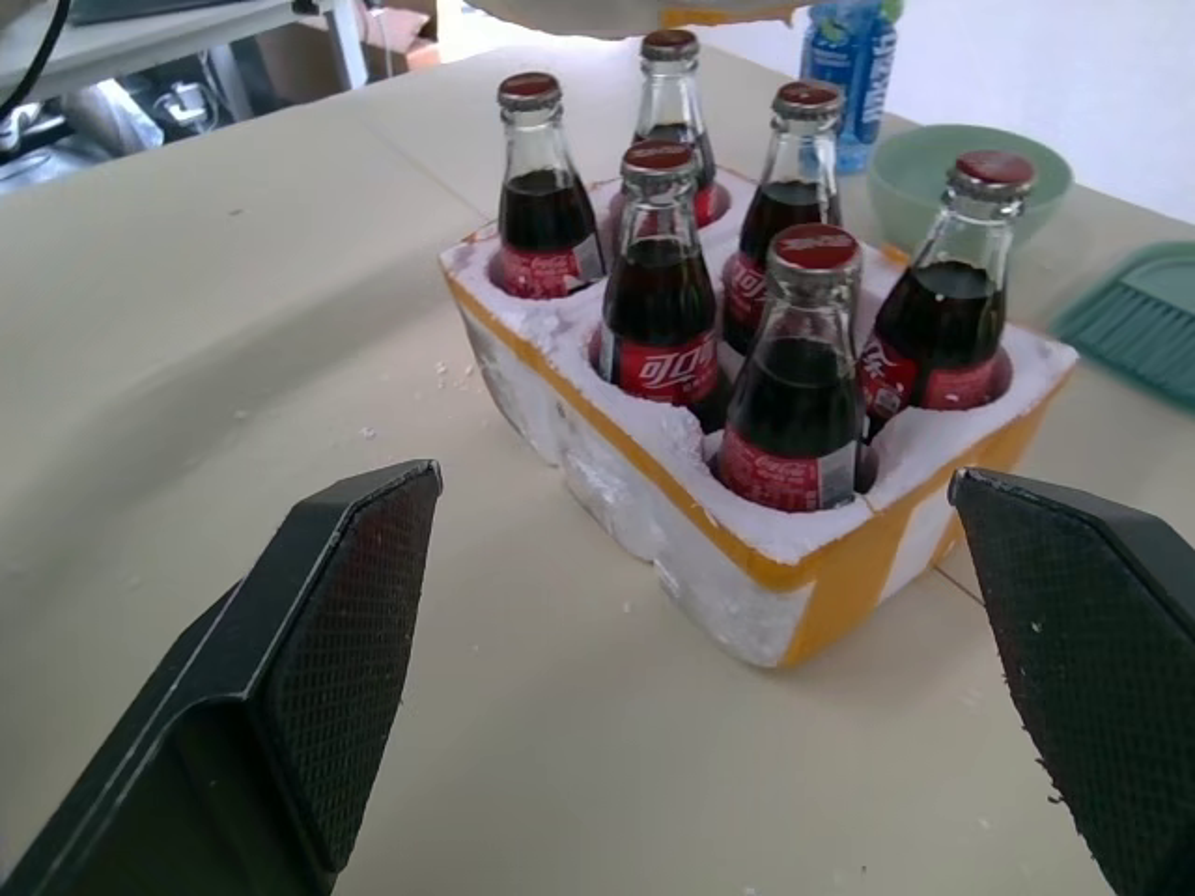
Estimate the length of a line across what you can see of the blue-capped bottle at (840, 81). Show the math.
True size ≈ 7.4 cm
Opposite edges: (799, 74), (887, 90)
Size in pixels = √((887 - 799)² + (90 - 74)²) = 89 px
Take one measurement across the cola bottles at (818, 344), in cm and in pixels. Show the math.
True size ≈ 9.4 cm
Opposite edges: (772, 508), (849, 235)
Size in pixels = √((849 - 772)² + (508 - 235)²) = 284 px
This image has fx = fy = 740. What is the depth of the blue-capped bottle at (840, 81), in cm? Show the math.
Depth = focal length × true size / size in pixels = 740 × 7.4 / 89 = 61.5 cm
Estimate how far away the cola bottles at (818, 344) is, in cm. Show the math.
Depth = focal length × true size / size in pixels = 740 × 9.4 / 284 = 24.5 cm
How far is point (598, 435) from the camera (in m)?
0.305
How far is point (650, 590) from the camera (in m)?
0.354
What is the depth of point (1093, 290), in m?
0.486
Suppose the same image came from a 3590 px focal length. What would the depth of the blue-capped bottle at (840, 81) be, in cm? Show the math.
Depth = focal length × true size / size in pixels = 3590 × 7.4 / 89 = 298.5 cm
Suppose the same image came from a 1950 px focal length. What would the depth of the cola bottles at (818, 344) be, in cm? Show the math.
Depth = focal length × true size / size in pixels = 1950 × 9.4 / 284 = 64.5 cm
